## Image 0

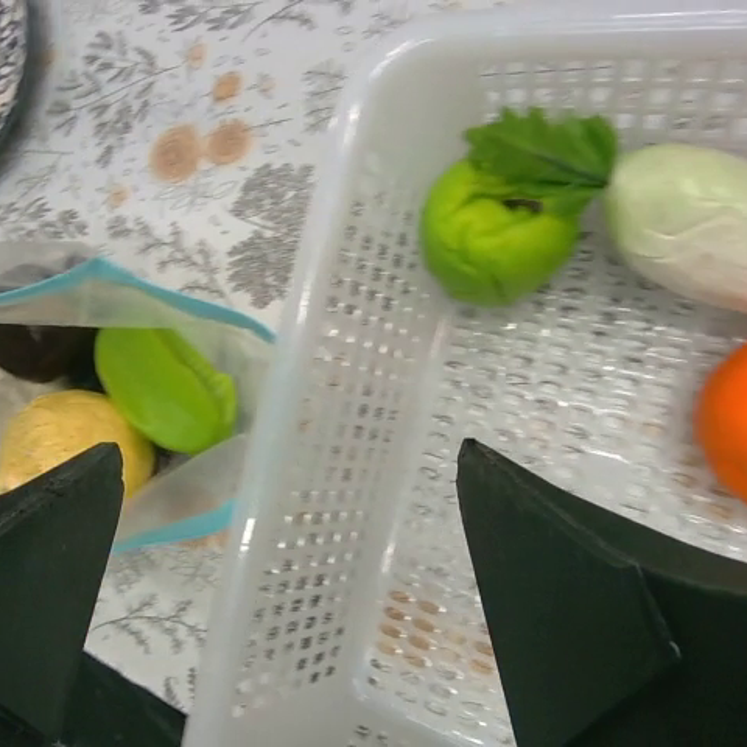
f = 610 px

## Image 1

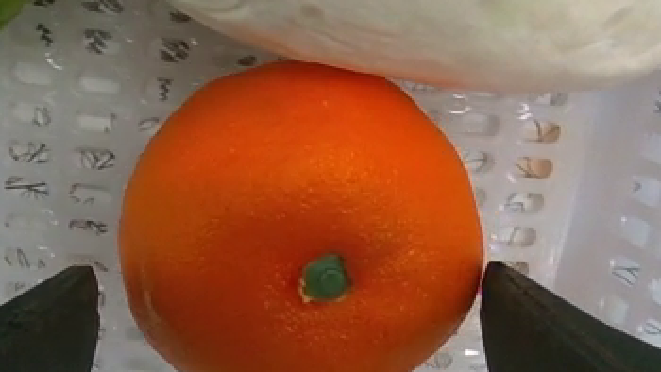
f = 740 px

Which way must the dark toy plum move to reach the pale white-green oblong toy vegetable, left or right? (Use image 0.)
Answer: right
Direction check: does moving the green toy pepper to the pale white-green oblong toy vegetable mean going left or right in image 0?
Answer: right
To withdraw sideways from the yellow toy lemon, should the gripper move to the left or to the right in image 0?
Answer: right
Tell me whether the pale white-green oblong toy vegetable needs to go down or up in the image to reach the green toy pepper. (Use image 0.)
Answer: down
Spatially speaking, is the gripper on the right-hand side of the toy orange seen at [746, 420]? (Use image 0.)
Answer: nope
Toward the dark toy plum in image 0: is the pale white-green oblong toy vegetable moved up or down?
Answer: down
